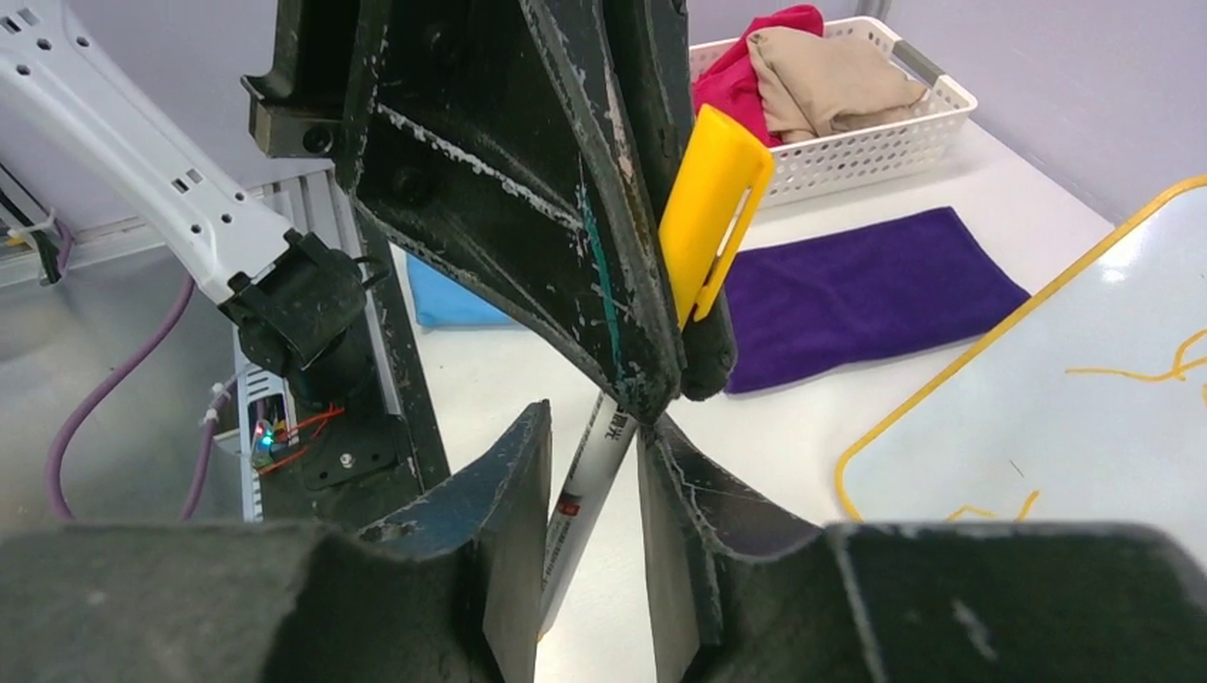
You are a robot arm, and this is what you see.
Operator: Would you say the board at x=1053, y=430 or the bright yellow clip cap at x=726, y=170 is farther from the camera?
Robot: The board
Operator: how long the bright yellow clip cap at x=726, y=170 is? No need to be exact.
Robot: 3 centimeters
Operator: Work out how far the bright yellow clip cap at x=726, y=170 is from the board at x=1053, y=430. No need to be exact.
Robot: 34 centimeters
